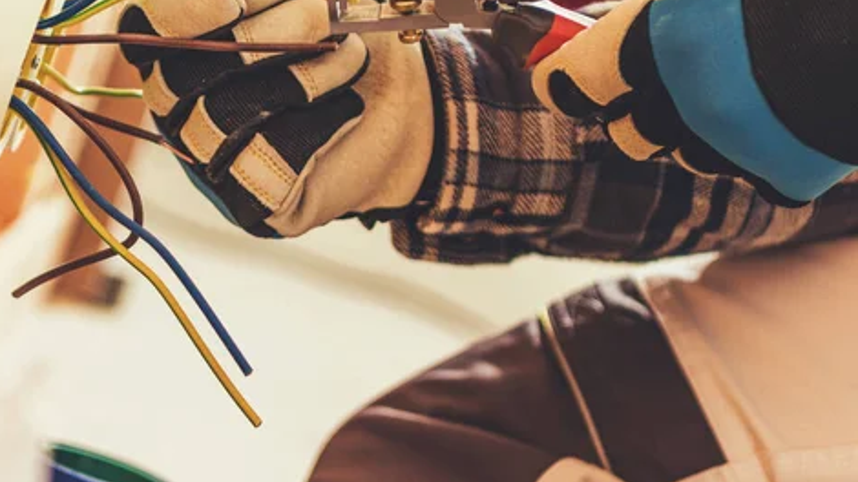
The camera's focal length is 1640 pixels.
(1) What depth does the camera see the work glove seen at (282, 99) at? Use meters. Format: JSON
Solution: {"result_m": 0.535}
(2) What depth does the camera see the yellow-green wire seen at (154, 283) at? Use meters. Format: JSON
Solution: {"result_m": 0.504}
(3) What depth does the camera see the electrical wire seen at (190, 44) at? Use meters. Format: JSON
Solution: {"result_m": 0.516}
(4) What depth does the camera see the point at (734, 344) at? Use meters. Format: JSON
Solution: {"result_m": 0.613}
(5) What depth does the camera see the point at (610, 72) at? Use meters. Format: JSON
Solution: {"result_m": 0.508}
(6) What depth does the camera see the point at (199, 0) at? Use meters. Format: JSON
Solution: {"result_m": 0.517}
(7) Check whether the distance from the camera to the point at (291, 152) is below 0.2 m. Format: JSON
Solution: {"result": false}
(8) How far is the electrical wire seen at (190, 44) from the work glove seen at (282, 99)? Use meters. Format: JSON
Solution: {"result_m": 0.038}
